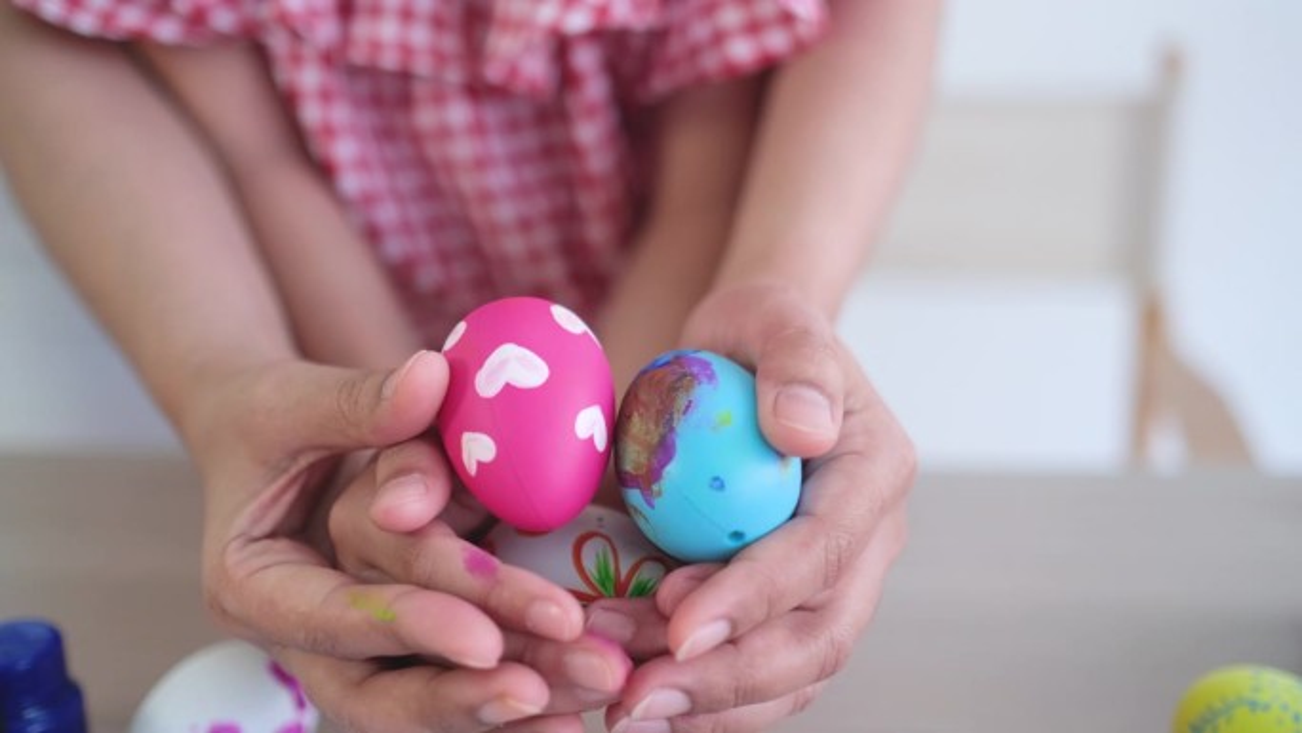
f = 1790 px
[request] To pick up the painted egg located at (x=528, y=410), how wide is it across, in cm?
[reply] 4.2 centimeters
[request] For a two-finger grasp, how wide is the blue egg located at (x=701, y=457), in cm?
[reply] 3.6 centimeters
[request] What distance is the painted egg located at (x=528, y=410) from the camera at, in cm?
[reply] 42.5 centimeters
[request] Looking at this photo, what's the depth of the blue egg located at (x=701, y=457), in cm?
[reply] 42.3 centimeters
